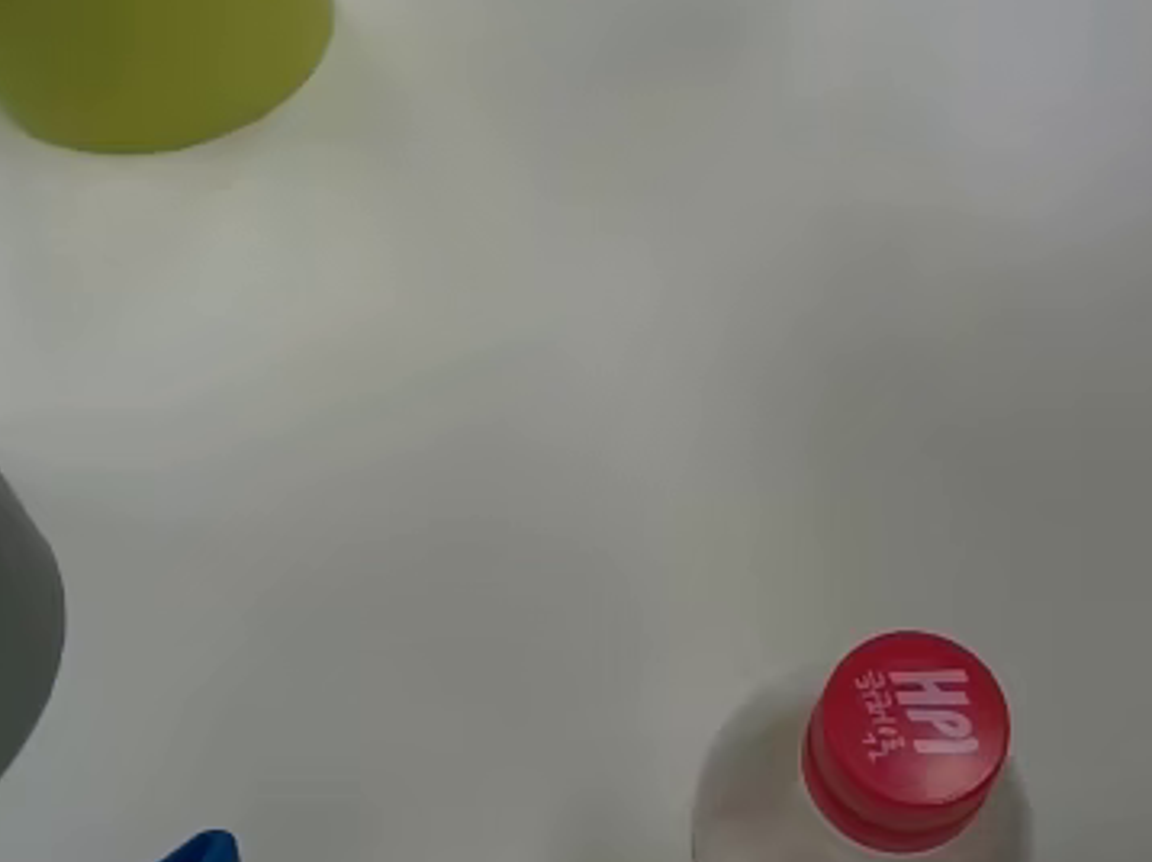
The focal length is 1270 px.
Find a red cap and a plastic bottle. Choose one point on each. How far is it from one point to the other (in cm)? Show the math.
Red cap: pixel (899, 744), depth ≈ 19.4 cm
Plastic bottle: pixel (835, 860), depth ≈ 21.9 cm
Gap across the image ≈ 2.6 cm
Depth gap = 21.9 - 19.4 = 2.5 cm
Total distance = sqrt(gap across the image^2 + depth gap^2) = sqrt(2.6^2 + 2.5^2) = 3.6 cm
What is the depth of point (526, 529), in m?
0.450
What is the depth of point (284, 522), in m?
0.448
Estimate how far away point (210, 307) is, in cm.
49.4
